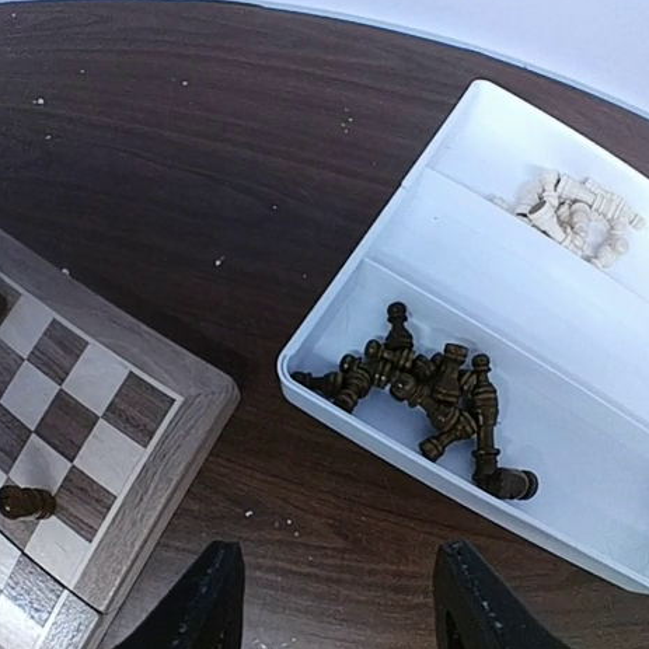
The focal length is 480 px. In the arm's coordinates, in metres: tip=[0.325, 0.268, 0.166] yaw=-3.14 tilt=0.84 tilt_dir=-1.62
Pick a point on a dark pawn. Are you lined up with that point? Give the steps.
Dark pawn: at (17, 502)
Going straight down, the gripper lands at: (322, 536)
Gap right in the image ≈ -0.143 m
Gap up in the image ≈ 0.006 m
Image right, in the arm's axes = (cos(yaw), sin(yaw)) = (cos(-3.14), sin(-3.14)) = (-1.000, -0.002)
Image up, in the arm's axes = (-sin(yaw), cos(yaw)) = (0.002, -1.000)
Move = gap right × image right + gap up × image up = -0.143 × (-1.000, -0.002) + 0.006 × (0.002, -1.000) = (0.143, -0.006) m
Target = tip + move = (0.325, 0.268) + (0.143, -0.006) = (0.468, 0.262) m
Distance to move = √(0.143² + (-0.006)²) = 0.143 m
Lined up (within 0.02 m)? 0.143 ≥ 0.02, so no
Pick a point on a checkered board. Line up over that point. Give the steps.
Checkered board: at (20, 401)
Going straight down, the gripper lands at: (322, 536)
Gap right in the image ≈ -0.170 m
Gap up in the image ≈ 0.061 m
Image right, in the arm's axes = (cos(yaw), sin(yaw)) = (cos(-3.14), sin(-3.14)) = (-1.000, -0.002)
Image up, in the arm's axes = (-sin(yaw), cos(yaw)) = (0.002, -1.000)
Move = gap right × image right + gap up × image up = -0.170 × (-1.000, -0.002) + 0.061 × (0.002, -1.000) = (0.170, -0.061) m
Target = tip + move = (0.325, 0.268) + (0.170, -0.061) = (0.495, 0.207) m
Distance to move = √(0.170² + (-0.061)²) = 0.181 m
Lined up already (within 0.02 m)? 0.181 ≥ 0.02, so no
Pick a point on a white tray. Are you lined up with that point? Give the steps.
White tray: at (618, 362)
Going straight down, the gripper lands at: (322, 536)
Gap right in the image ≈ 0.198 m
Gap up in the image ≈ 0.095 m
Image right, in the arm's axes = (cos(yaw), sin(yaw)) = (cos(-3.14), sin(-3.14)) = (-1.000, -0.002)
Image up, in the arm's axes = (-sin(yaw), cos(yaw)) = (0.002, -1.000)
Move = gap right × image right + gap up × image up = 0.198 × (-1.000, -0.002) + 0.095 × (0.002, -1.000) = (-0.198, -0.095) m
Target = tip + move = (0.325, 0.268) + (-0.198, -0.095) = (0.127, 0.173) m
Distance to move = √((-0.198)² + (-0.095)²) = 0.220 m
Lined up (within 0.02 m)? 0.220 ≥ 0.02, so no
